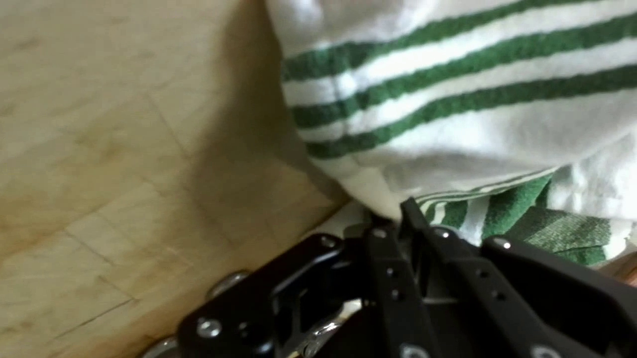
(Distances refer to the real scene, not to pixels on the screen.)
Between the point at (347, 78) and the point at (317, 150), the distance is 2.1 cm.
The depth at the point at (317, 150) is 9.6 cm.
When the point at (524, 51) and the point at (204, 236) are compared by distance to the camera, the closer is the point at (524, 51).
The distance between the camera and the point at (23, 113) comes out to 6.9 cm.
The depth of the point at (501, 230) exceeds that of the point at (361, 340) by 10.2 cm.
As the crow flies, the point at (23, 113) to the point at (361, 340) is 8.3 cm.
distance from the point at (524, 51) to the point at (204, 236) is roughly 10.8 cm
